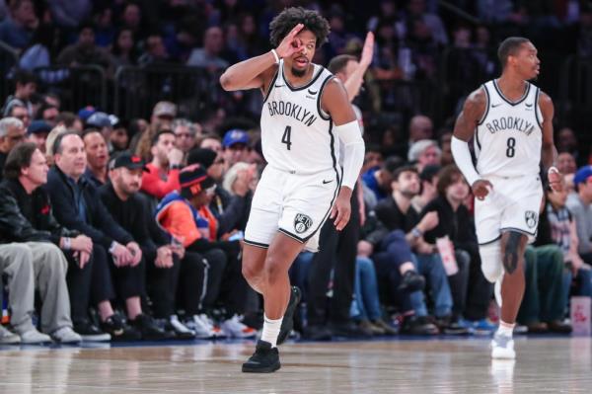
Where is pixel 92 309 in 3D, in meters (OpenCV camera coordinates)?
(-1.74, 0.96, 22.36)

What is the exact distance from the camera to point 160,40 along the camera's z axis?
33094mm

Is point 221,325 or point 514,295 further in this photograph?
point 221,325

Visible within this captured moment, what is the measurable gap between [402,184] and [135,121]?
2.96m

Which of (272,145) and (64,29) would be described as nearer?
(272,145)

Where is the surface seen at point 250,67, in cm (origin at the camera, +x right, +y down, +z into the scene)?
(-28, -79, 1592)

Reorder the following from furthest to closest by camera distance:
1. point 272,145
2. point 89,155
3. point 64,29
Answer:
point 64,29 → point 89,155 → point 272,145

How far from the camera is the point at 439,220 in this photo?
1067 inches

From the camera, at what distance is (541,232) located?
95.7 ft

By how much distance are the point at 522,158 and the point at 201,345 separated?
3.50m

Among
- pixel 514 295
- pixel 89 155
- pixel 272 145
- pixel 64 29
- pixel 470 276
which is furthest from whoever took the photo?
pixel 64 29

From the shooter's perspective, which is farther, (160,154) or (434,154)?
(434,154)

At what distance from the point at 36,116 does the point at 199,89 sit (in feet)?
18.8

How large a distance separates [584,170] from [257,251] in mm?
14514

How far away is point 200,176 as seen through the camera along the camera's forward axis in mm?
23578

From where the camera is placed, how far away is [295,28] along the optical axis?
52.0 feet

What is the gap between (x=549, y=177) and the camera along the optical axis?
64.6 feet

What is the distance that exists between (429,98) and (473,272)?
9.47m

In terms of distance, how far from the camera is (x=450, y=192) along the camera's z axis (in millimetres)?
27531

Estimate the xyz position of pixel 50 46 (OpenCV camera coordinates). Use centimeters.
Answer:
(-298, -182, 3178)

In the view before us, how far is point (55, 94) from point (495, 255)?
10.9 meters

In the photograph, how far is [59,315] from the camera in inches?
816

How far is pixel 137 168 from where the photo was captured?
73.8 ft
